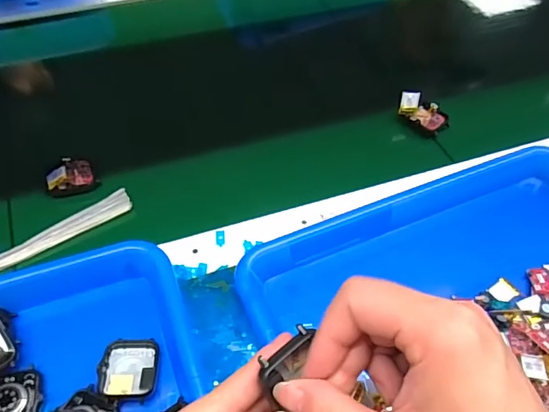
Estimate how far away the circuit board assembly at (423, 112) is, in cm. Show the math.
Endpoints: (400, 95), (447, 127)
Physical size: about 6.0 cm
Size in the image = sqrt((447 - 400)^2 + (127 - 95)^2) = 57 px
Focal length: about 460 px
Depth = focal length * physical size / size in the image = 460 * 6.0 / 57 = 48.4 cm
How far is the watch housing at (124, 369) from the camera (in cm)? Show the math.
Endpoints: (97, 369), (157, 369)
Physical size: about 4.2 cm
Size in the image = 157 - 97 = 60 px
Depth = focal length * physical size / size in the image = 460 * 4.2 / 60 = 32.2 cm
